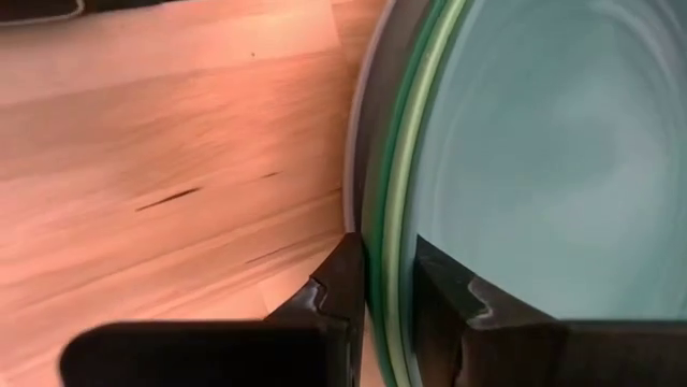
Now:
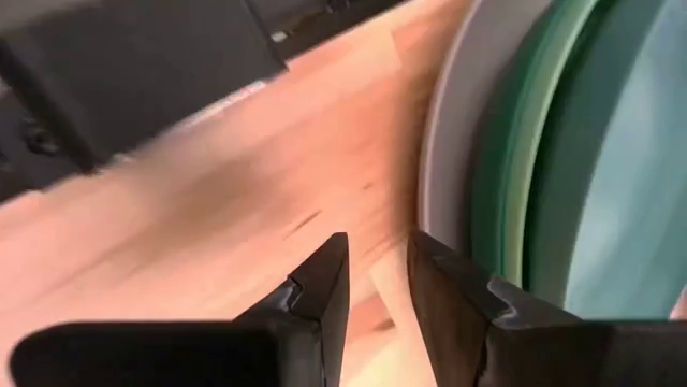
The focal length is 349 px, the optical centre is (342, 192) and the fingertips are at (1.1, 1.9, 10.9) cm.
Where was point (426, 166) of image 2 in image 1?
[347, 162]
